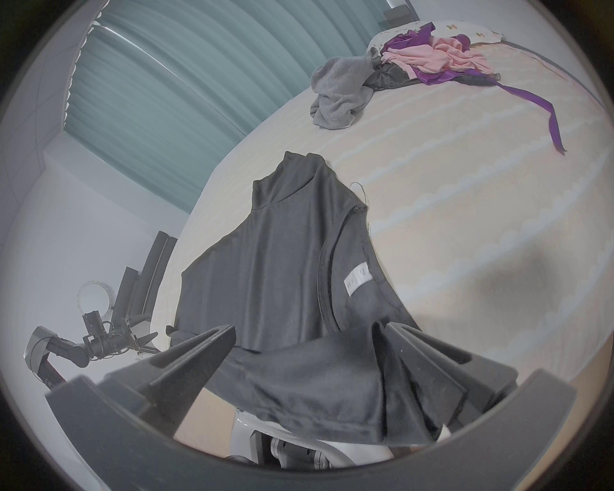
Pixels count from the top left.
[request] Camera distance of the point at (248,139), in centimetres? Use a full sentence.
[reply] In this image, the depth of the point at (248,139) is roughly 98.6 centimetres.
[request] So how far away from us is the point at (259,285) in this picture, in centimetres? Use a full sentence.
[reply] From where the picture was taken, the point at (259,285) is about 23.6 centimetres away.
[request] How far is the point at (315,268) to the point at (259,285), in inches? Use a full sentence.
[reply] The vector from the point at (315,268) to the point at (259,285) has a length of 3.9 inches.
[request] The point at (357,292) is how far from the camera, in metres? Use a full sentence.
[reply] The camera sees the point at (357,292) at a depth of 0.150 metres.
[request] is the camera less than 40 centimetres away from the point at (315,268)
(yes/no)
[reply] Yes
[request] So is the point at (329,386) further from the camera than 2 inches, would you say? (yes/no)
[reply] Yes
